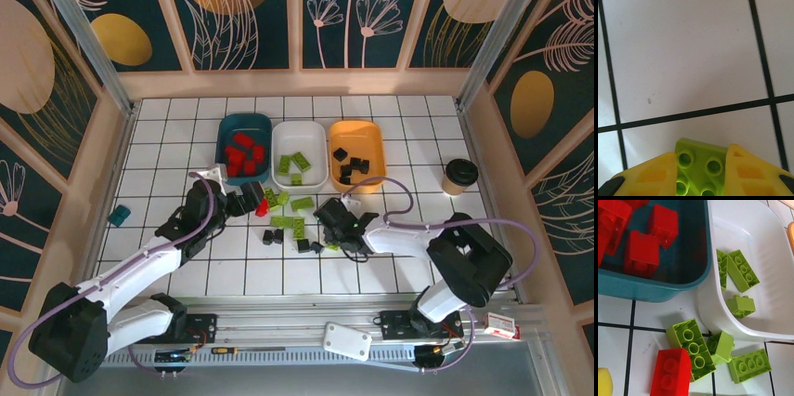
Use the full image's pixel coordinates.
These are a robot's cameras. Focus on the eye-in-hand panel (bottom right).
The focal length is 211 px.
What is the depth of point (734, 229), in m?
0.390
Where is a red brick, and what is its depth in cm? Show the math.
Position in the image: (670, 375)
Edges: (653, 371), (690, 376)
Size in the image = √((690 - 653)² + (376 - 371)²) = 37 px
Physical size ≈ 3.7 cm
Depth = focal length × physical size / size in the image = 211 × 3.7 / 37 = 21.1 cm
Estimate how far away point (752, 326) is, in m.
0.321
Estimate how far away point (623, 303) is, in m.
0.230
